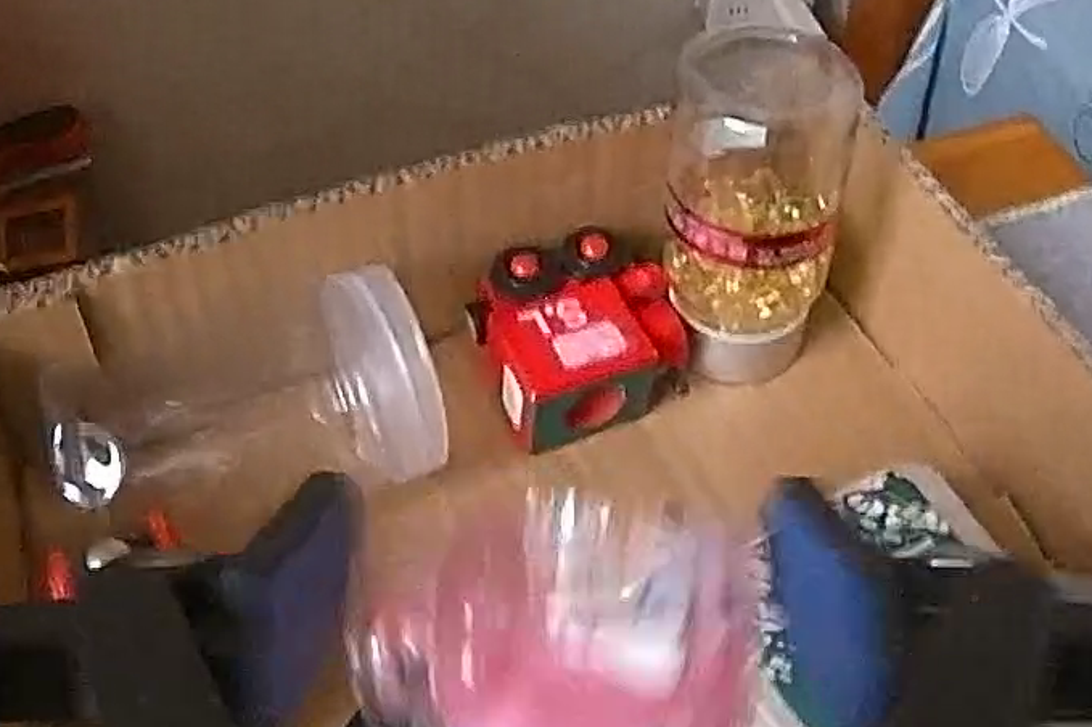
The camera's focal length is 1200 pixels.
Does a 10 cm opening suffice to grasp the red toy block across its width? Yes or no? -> yes
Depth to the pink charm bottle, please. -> 12.6 cm
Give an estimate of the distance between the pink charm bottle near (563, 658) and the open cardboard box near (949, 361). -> 20.7 cm
